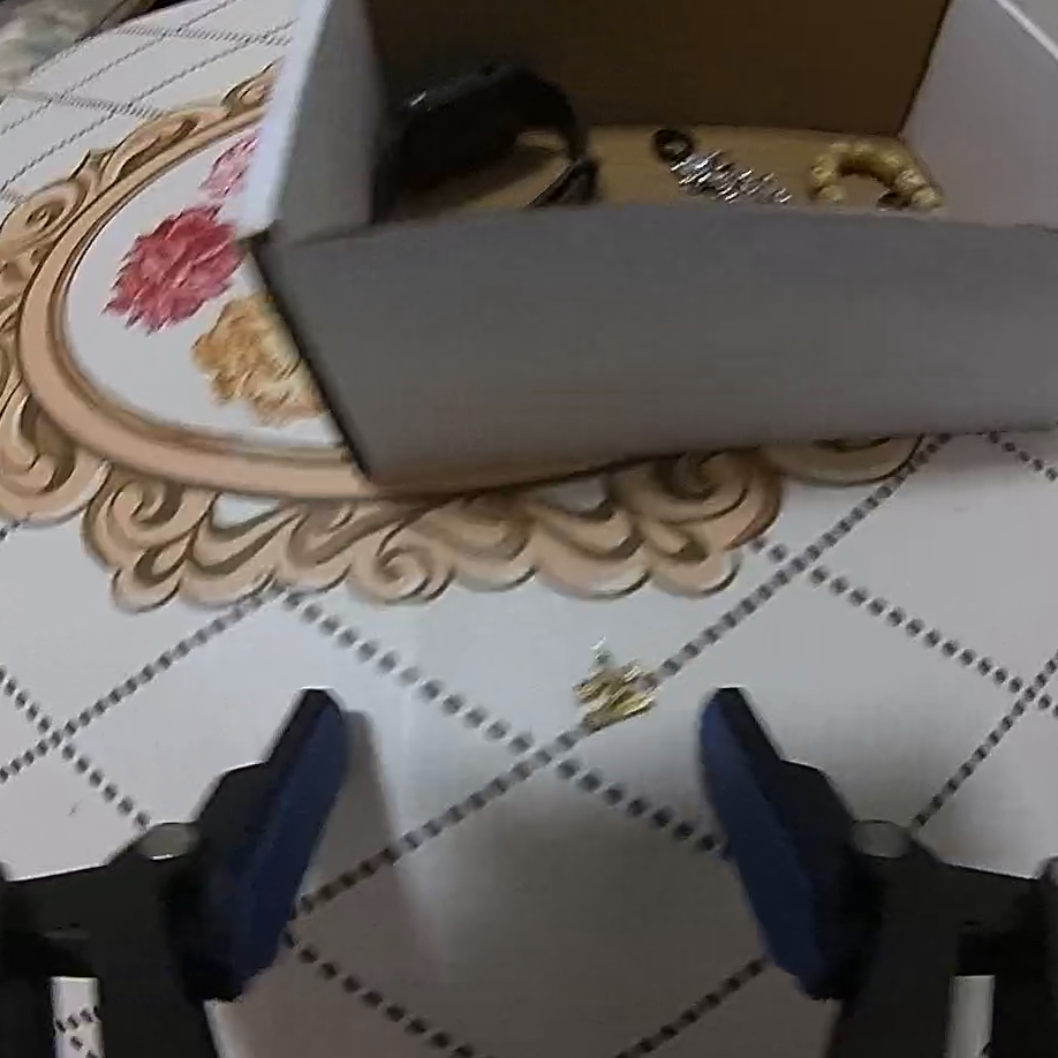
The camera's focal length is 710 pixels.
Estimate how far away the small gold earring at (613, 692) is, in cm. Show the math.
Actual span ≈ 1.5 cm
Edges: (592, 731), (631, 661)
Span in pixels = √((631 - 592)² + (731 - 661)²) = 80 px
Depth = focal length · actual span / span in pixels = 710 · 1.5 / 80 = 13.3 cm
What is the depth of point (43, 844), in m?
0.117
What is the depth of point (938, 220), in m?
0.084
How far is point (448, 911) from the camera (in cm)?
11.3
